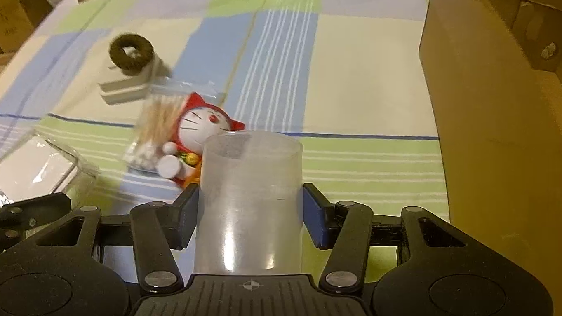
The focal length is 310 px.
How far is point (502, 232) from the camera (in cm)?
10.5
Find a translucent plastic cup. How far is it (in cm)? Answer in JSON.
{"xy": [250, 198], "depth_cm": 12.0}
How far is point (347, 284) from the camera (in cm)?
5.5
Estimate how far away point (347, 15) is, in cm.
34.3
